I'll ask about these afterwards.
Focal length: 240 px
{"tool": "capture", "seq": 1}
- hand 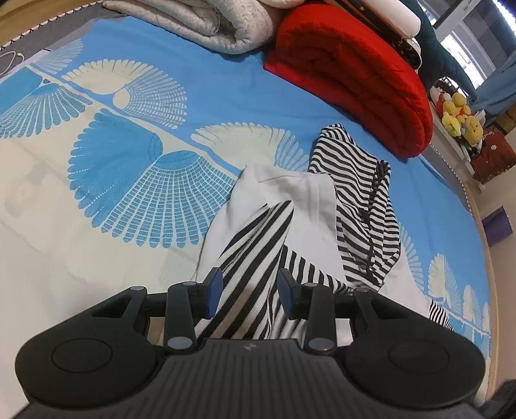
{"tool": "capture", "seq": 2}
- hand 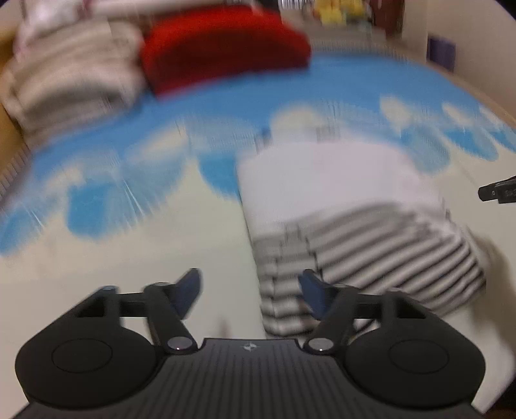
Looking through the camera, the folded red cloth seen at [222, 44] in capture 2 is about 59.9 cm away.
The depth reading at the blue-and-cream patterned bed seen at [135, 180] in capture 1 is 26.6 cm.
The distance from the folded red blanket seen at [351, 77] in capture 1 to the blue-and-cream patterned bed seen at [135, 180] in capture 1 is 56.4 cm.
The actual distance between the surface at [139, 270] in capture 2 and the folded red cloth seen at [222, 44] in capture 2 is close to 67.6 cm.
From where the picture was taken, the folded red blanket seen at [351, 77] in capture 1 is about 50.9 cm away.
